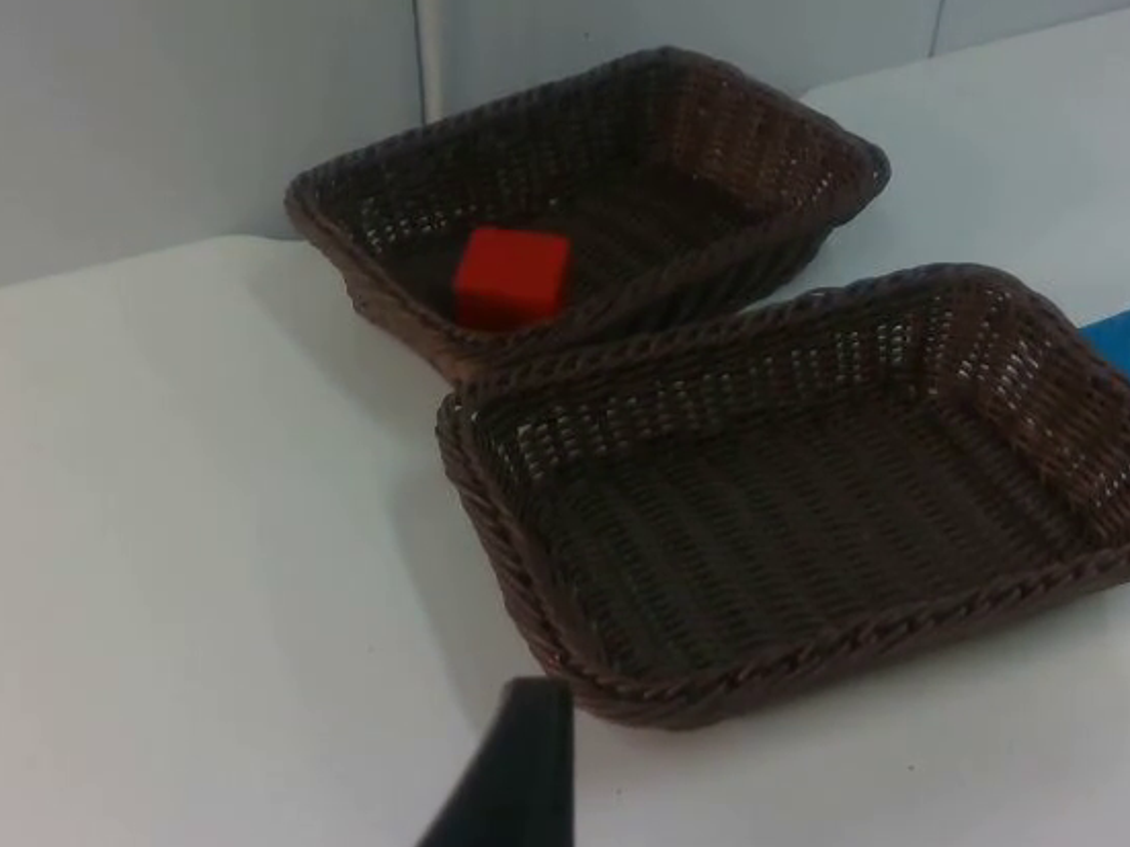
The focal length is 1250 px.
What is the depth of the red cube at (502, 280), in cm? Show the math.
True size ≈ 5.1 cm
Edge pixels: (456, 275), (562, 287)
Size in the image = sqrt((562 - 456)^2 + (287 - 275)^2) = 107 px
Depth = focal length * true size / size in the image = 1250 * 5.1 / 107 = 59.6 cm
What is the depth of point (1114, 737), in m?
0.489
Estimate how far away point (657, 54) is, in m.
0.770
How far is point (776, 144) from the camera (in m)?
0.728
